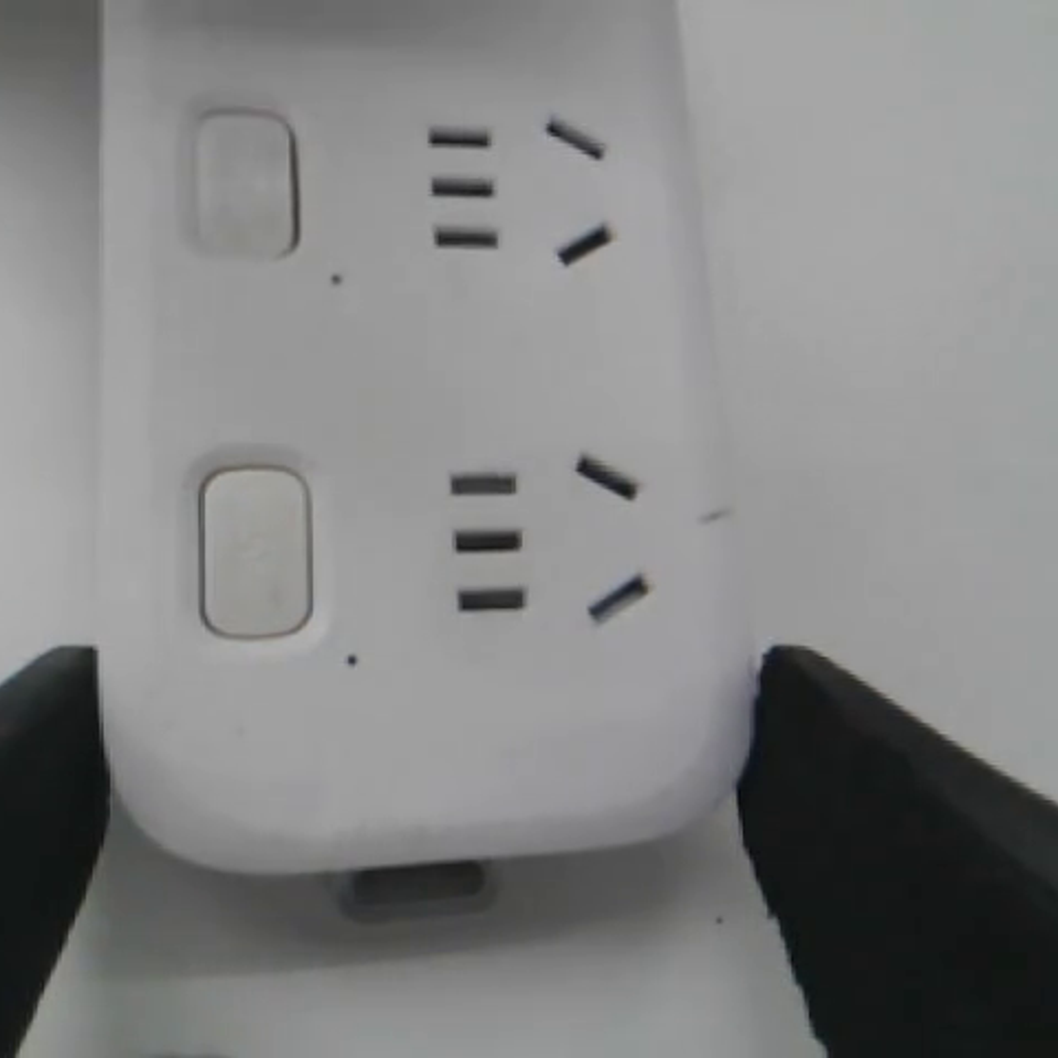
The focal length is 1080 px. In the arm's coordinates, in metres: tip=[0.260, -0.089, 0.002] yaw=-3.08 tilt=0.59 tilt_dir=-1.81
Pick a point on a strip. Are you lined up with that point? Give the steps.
Strip: at (408, 706)
Spot straight below the gripper: (438, 769)
Gap right in the picture ~ -0.006 m
Gap up in the picture ~ 0.007 m
Picture right, in the arm's axes = (cos(yaw), sin(yaw)) = (cos(-3.08), sin(-3.08)) = (-0.998, -0.062)
Picture up, in the arm's axes = (-sin(yaw), cos(yaw)) = (0.062, -0.998)
Move = gap right * picture right + gap up * picture up = -0.006 * (-0.998, -0.062) + 0.007 * (0.062, -0.998) = (0.006, -0.007) m
New position = tip + move = (0.260, -0.089) + (0.006, -0.007) = (0.266, -0.096) m
Distance to move = sqrt(0.006**2 + (-0.007)**2) = 0.009 m
Lined up (within 0.02 m)? 0.009 < 0.02, so yes
